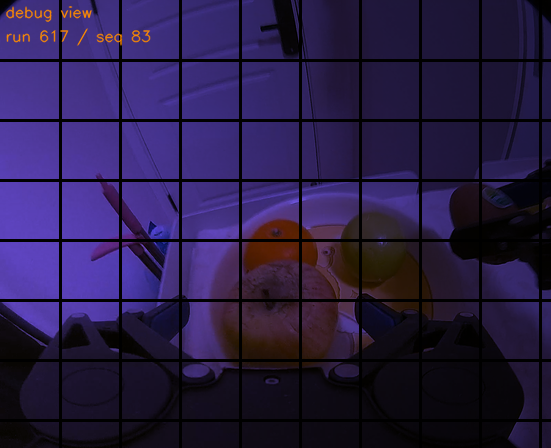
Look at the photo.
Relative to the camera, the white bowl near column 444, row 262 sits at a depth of 17 cm.
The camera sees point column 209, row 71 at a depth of 83 cm.
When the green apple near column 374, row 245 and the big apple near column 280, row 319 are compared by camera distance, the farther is the green apple.
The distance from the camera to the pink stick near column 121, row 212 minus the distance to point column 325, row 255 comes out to 11 cm.
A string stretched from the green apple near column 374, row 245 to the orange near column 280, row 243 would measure 7 cm.
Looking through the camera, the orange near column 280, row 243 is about 19 cm away.
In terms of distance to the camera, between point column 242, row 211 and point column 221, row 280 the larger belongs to point column 242, row 211.
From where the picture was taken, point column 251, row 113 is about 99 cm away.
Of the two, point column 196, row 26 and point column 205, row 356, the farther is point column 196, row 26.
